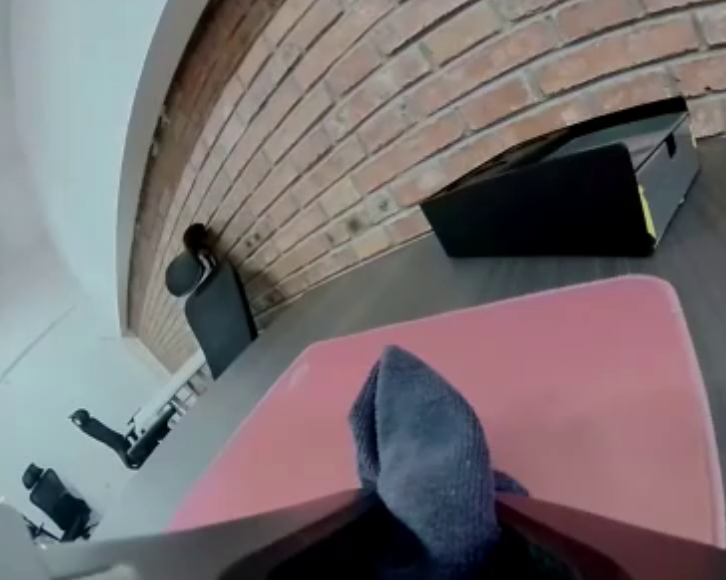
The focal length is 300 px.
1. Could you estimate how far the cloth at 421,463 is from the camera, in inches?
Approximately 3.0 inches.
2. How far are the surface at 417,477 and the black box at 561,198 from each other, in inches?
Approximately 8.6 inches.
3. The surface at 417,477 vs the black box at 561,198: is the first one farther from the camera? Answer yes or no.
No.
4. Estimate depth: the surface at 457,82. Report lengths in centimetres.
Approximately 41.5 centimetres.
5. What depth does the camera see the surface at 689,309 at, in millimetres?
Approximately 99 millimetres.
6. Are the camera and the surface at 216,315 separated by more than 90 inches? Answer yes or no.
No.
